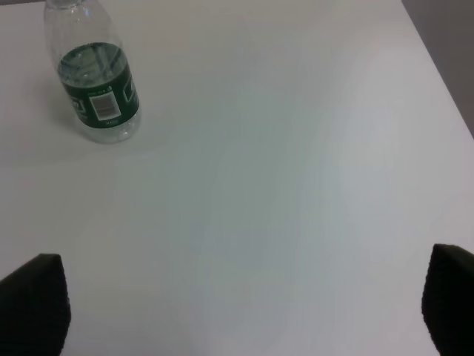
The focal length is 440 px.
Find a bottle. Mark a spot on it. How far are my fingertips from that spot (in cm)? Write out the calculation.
Where the fingertips would meet: at (252, 295), depth ≈ 12.0 cm
Bottle: at (83, 41), depth ≈ 35.4 cm
Forward = object depth - fingertip depth = 35.4 - 12.0 = 23.4 cm
Right of the fingertips ≈ -12.4 cm
Down from the fingertips ≈ -14.0 cm
Straight-line distance = √(forward² + right² + down²) = √(23.4² + (-12.4)² + (-14.0)²) = 30.0 cm
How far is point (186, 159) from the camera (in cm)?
42.7
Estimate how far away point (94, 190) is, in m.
0.407
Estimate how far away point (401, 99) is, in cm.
46.8
